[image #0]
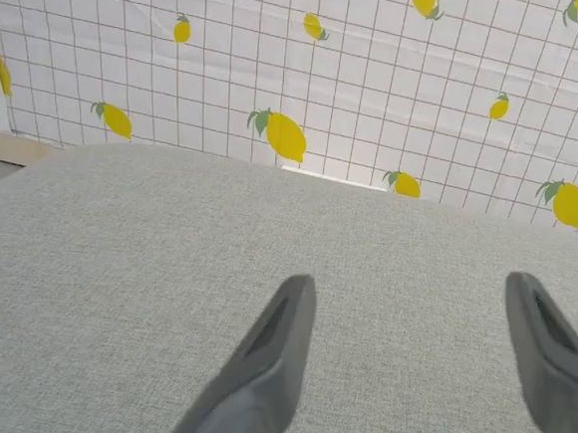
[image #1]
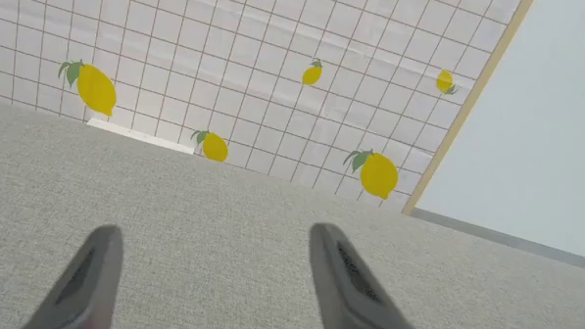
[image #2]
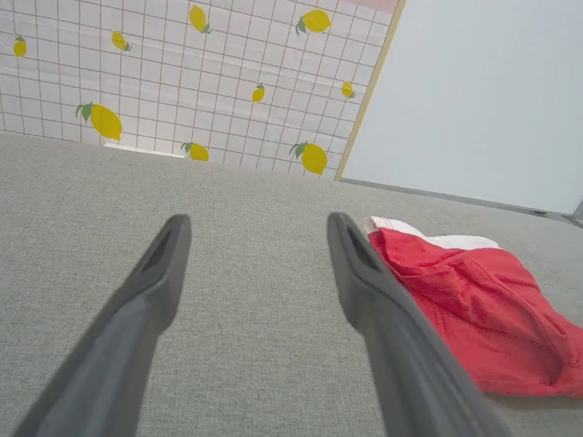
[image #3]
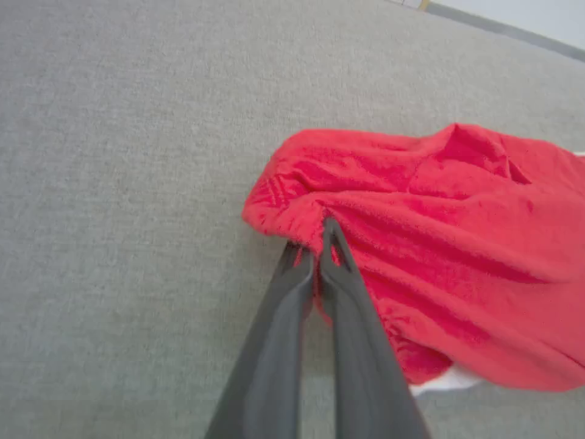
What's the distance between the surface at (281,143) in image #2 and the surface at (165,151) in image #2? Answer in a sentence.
The surface at (165,151) in image #2 lies at a distance from the surface at (281,143) in image #2 of about 13.1 in.
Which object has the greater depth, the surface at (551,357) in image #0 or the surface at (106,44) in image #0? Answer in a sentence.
Measured from the camera, the farther of the surface at (551,357) in image #0 and the surface at (106,44) in image #0 is the surface at (106,44) in image #0.
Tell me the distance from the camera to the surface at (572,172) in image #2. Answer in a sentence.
The range from the camera to the surface at (572,172) in image #2 is 56.2 in.
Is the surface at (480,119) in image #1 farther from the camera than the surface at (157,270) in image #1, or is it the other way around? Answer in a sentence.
As for the surface at (480,119) in image #1 and the surface at (157,270) in image #1, the farther away is the surface at (480,119) in image #1.
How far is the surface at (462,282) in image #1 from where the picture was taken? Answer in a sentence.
The depth of the surface at (462,282) in image #1 is 15.6 in.
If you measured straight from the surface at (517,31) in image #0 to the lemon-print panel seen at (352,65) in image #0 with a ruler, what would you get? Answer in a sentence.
A string stretched from the surface at (517,31) in image #0 to the lemon-print panel seen at (352,65) in image #0 would measure 11.6 in.
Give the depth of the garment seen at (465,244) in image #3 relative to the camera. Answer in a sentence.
The distance between the lens and the garment seen at (465,244) in image #3 is 6.4 in.
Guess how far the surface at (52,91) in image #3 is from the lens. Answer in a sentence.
The surface at (52,91) in image #3 is at a depth of 7.7 in.
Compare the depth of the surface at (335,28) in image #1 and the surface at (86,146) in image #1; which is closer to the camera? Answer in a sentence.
Comparing the surface at (335,28) in image #1 with the surface at (86,146) in image #1, the nearer to the camera is the surface at (86,146) in image #1.
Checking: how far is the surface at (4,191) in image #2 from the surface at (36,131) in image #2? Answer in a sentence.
The real-world distance between the surface at (4,191) in image #2 and the surface at (36,131) in image #2 is approximately 28.3 in.
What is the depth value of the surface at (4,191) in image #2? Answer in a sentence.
The image puts the surface at (4,191) in image #2 at a depth of 11.6 in.
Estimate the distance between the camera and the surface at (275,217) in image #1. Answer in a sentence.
Along the camera's viewing axis, the surface at (275,217) in image #1 is 15.1 in out.
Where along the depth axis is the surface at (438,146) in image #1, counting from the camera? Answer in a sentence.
The image puts the surface at (438,146) in image #1 at a depth of 39.5 in.
